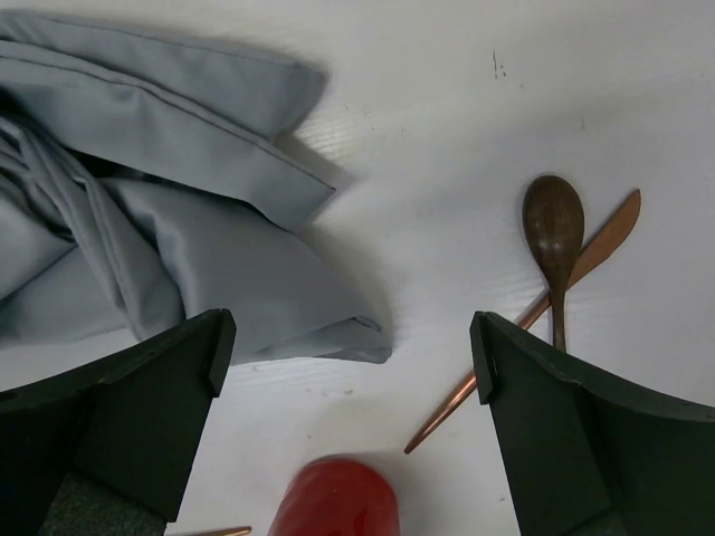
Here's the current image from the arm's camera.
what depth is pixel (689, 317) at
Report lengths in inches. The camera sees pixel (689, 317) at a depth of 9.9in.
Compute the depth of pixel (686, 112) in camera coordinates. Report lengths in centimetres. Measured from the camera, pixel (686, 112) is 22.1cm away.
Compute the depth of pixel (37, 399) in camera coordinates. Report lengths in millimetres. The distance between the lens and pixel (37, 399) is 75mm.
